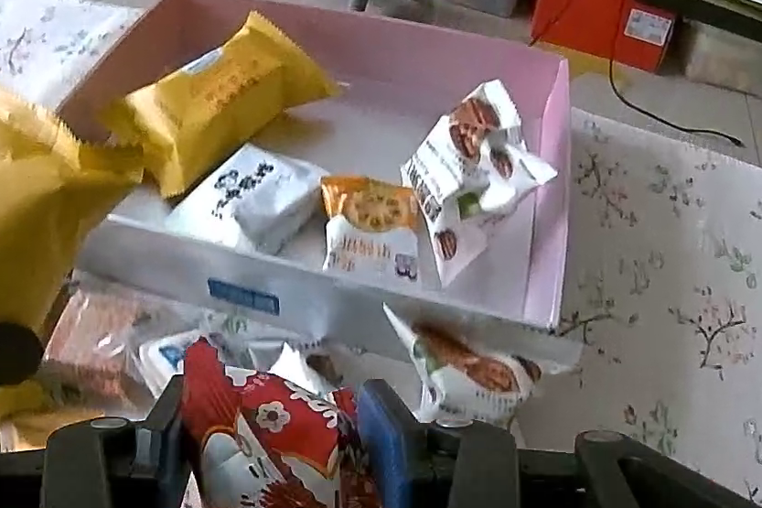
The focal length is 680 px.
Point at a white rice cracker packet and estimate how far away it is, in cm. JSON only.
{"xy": [471, 173], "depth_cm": 28.9}
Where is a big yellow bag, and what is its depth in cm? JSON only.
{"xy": [191, 119], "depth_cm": 33.8}
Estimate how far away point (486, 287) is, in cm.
30.6
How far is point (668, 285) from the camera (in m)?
0.31
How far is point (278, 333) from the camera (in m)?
0.29
